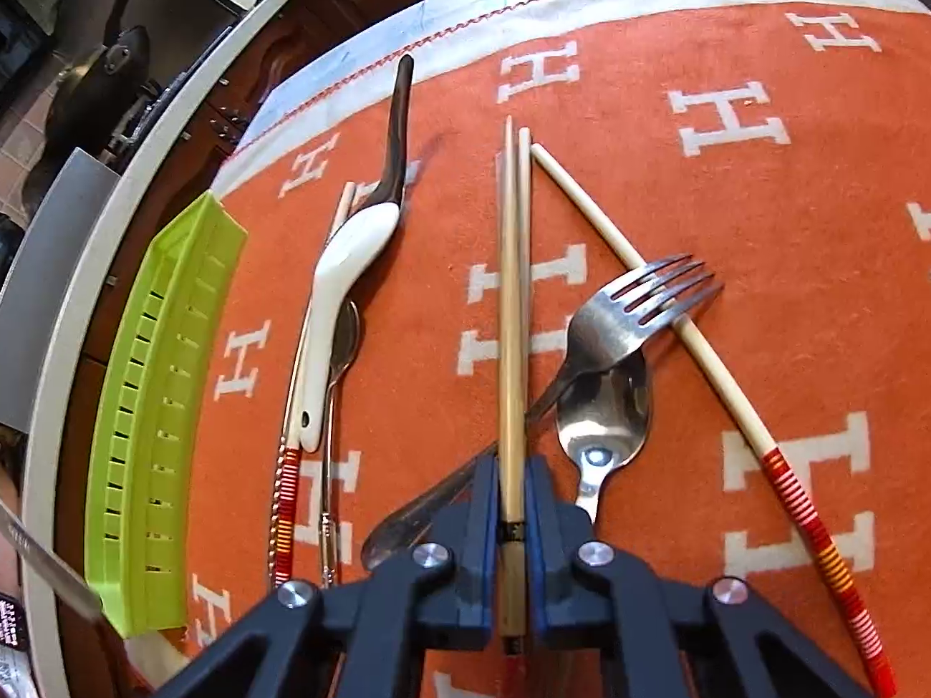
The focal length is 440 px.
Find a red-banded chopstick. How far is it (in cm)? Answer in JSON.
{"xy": [791, 492], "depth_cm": 9.4}
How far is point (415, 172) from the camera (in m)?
0.208
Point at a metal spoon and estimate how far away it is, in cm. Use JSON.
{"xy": [604, 411], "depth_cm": 12.0}
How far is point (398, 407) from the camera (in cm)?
16.0
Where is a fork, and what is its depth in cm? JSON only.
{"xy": [644, 298], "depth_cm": 12.1}
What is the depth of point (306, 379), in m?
0.176
